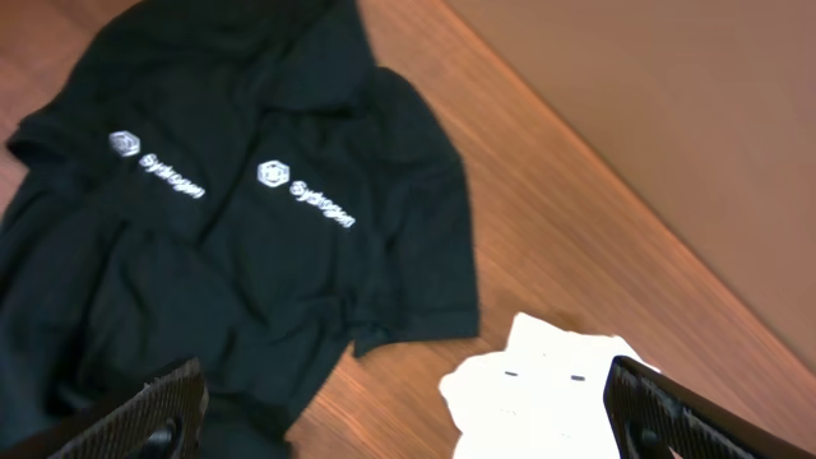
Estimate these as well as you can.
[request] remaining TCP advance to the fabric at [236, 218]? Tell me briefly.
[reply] Roughly 238 mm ahead of the tips.
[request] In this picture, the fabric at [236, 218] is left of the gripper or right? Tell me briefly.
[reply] Hmm, left.
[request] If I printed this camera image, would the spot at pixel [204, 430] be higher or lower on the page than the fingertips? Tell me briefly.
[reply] The spot at pixel [204, 430] is lower in the camera image.
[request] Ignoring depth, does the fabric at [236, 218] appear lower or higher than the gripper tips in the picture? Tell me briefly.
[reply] The fabric at [236, 218] is higher in the picture.
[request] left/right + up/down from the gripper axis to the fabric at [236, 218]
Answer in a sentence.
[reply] It's 141 mm left and 68 mm down in the gripper's frame.
